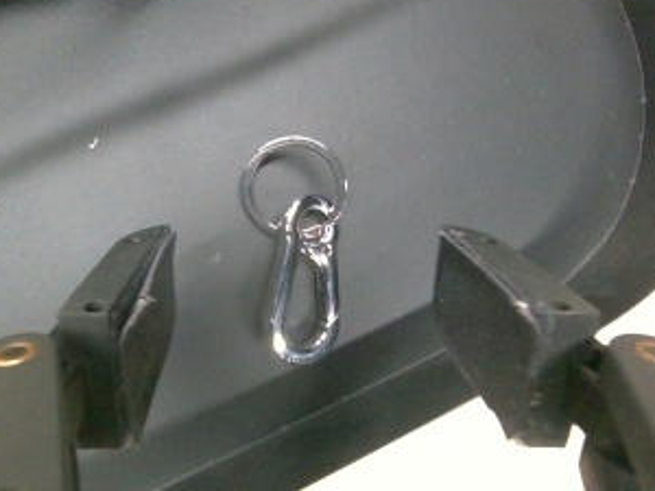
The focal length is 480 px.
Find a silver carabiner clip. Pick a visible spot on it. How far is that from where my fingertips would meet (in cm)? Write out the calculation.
Where the fingertips would meet: at (300, 260), depth ≈ 11.4 cm
Silver carabiner clip: at (308, 243), depth ≈ 14.5 cm
Ahead = object depth − fingertip depth = 14.5 − 11.4 = 3.1 cm
Right of the fingertips ≈ 0.5 cm
Down from the fingertips ≈ -0.3 cm
Distance = √(ahead² + right² + down²) = √(3.1² + 0.5² + (-0.3)²) = 3.2 cm
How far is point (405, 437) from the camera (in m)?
0.121
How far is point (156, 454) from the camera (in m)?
0.138
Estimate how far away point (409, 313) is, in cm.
15.0
